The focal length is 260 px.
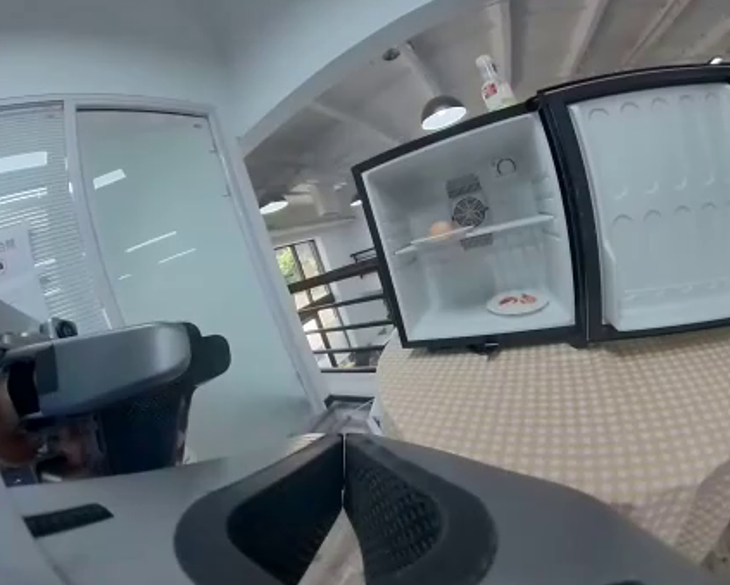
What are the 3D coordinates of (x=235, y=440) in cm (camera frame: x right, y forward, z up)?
(-78.2, 133.6, -90.5)

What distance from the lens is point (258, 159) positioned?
12.835 ft

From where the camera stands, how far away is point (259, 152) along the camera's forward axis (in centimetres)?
381.1

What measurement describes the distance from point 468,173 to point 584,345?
49.8cm

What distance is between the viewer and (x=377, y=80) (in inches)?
125.02

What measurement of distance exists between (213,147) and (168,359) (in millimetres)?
2021

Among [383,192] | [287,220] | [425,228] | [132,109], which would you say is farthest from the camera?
[287,220]

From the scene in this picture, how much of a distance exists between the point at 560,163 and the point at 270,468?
563mm

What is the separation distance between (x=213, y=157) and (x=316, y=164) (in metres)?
3.007

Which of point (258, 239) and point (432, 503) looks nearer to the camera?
point (432, 503)

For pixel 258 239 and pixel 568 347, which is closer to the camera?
pixel 568 347

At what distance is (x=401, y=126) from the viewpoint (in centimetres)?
439.8

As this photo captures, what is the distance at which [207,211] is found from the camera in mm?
1465

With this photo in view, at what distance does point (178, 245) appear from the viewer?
4.212 ft

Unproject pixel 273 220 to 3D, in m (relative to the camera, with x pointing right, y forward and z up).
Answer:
(-1.511, 4.140, 1.227)

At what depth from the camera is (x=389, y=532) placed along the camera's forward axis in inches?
2.62

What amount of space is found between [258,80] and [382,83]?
8.495ft

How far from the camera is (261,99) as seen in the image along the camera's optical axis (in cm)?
149.4

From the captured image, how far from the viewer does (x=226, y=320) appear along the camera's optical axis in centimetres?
148.0

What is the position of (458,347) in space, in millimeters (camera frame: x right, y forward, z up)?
(241, 647, -140)

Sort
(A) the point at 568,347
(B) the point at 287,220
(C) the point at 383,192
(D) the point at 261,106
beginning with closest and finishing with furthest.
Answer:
(A) the point at 568,347, (C) the point at 383,192, (D) the point at 261,106, (B) the point at 287,220

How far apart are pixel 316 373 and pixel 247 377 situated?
0.542 meters

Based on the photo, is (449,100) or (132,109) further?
(449,100)
